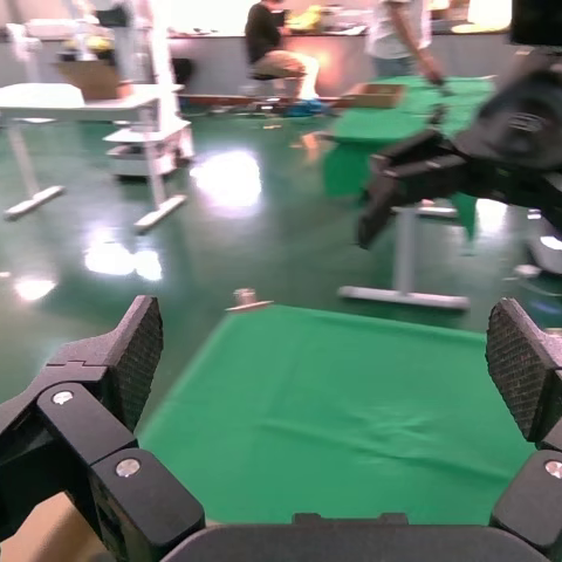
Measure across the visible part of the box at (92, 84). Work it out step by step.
Physical size ≈ 19.8 cm
Endpoints: (92, 61), (93, 100)
Apparent size = √((93 − 92)² + (100 − 61)²) = 39 px
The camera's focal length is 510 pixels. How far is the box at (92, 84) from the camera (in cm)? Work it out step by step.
Distance from the camera = focal length × physical size ÷ apparent size = 510 × 19.8 ÷ 39 = 258.9 cm
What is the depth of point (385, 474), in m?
0.62
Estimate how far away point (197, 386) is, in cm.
77.8
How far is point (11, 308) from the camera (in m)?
2.40
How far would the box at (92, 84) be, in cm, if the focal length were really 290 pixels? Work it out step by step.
Distance from the camera = focal length × physical size ÷ apparent size = 290 × 19.8 ÷ 39 = 147.2 cm
